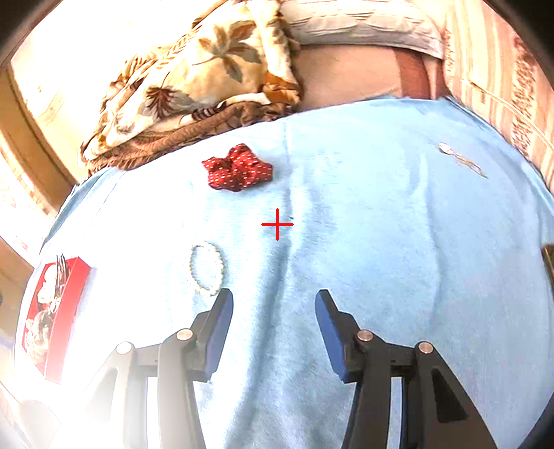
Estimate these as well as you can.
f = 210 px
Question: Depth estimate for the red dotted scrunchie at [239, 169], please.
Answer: The camera is 25.6 centimetres from the red dotted scrunchie at [239, 169].

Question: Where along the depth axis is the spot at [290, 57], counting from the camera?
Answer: I'd estimate 32.5 centimetres.

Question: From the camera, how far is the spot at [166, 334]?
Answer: That's 17.5 centimetres.

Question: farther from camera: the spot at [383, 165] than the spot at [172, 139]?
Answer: No

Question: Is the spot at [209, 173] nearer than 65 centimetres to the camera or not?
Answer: Yes

